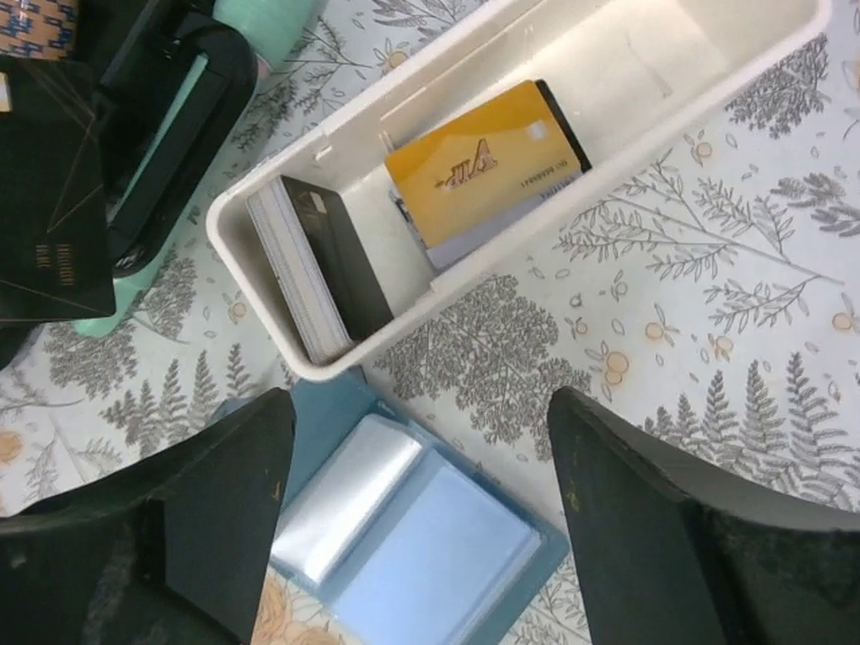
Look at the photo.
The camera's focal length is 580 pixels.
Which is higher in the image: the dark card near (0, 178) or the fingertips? the dark card near (0, 178)
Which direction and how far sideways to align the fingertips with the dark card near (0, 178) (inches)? 5.2 to the left
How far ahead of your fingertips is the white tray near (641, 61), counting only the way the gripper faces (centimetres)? 21.7
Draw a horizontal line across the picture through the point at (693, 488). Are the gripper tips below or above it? above
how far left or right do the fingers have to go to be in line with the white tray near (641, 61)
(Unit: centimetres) 11.4 to the right
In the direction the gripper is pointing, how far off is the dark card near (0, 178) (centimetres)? 6.9
